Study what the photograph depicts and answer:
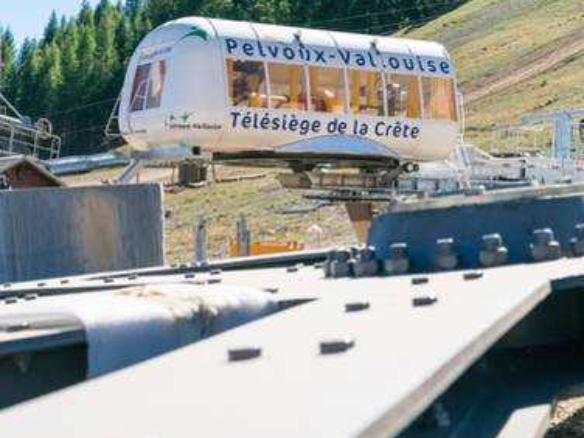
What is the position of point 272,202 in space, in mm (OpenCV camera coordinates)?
(-714, -598, 40394)

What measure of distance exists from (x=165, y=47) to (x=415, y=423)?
18.0 m

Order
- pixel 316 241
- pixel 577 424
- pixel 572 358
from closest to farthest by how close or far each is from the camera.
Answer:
pixel 572 358 < pixel 577 424 < pixel 316 241

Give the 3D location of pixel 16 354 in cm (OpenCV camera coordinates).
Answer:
(-82, 41, 325)

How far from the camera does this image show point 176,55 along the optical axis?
19.9 m

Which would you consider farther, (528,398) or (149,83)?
(149,83)

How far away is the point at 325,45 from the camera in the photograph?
2102cm

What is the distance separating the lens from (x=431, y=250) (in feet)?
16.1

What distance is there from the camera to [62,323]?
3345 millimetres

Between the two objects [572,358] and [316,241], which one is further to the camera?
[316,241]

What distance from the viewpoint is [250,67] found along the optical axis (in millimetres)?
20223

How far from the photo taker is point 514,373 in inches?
162

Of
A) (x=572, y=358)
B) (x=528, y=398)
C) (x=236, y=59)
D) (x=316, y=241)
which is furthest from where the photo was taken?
(x=316, y=241)

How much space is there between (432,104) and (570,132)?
10760 mm

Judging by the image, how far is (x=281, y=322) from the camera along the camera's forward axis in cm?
312

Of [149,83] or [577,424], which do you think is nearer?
[577,424]

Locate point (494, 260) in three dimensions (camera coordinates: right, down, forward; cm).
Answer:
(86, 18, 471)

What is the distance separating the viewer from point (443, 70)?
23136mm

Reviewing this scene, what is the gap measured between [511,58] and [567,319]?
234 ft

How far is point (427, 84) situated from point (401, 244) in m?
18.1

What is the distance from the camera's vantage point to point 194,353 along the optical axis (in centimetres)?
257

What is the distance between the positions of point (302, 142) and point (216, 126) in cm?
188

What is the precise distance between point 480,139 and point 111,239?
40.7 meters
